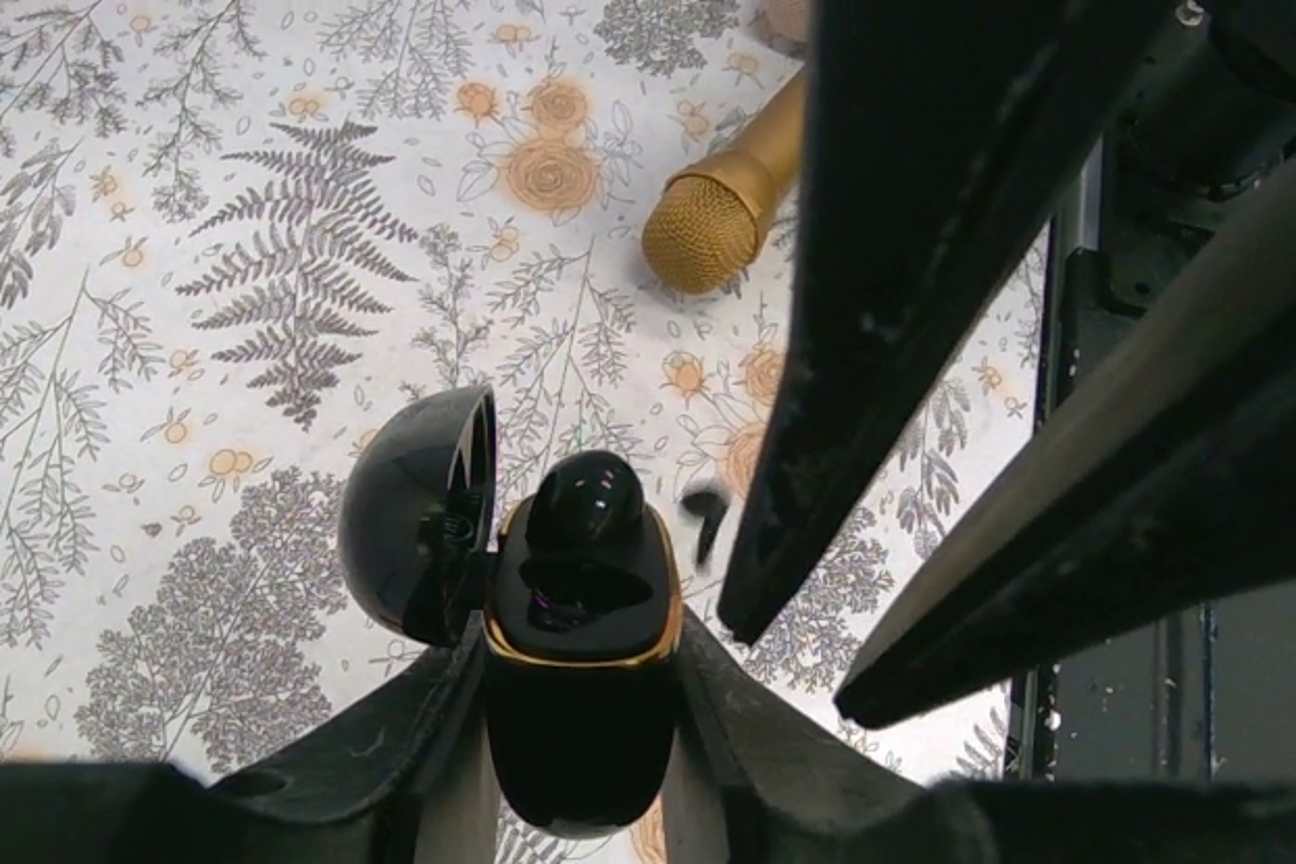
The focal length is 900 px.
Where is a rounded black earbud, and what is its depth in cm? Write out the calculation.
Pixel: (590, 492)
Opposite edges: (534, 501), (642, 501)
Span in the image = 642 - 534 = 108 px
Physical span ≈ 1.4 cm
Distance = focal length × physical span / span in the image = 900 × 1.4 / 108 = 11.7 cm
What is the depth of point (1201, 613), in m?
0.36
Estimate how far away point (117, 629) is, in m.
0.33
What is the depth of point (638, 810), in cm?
10.3
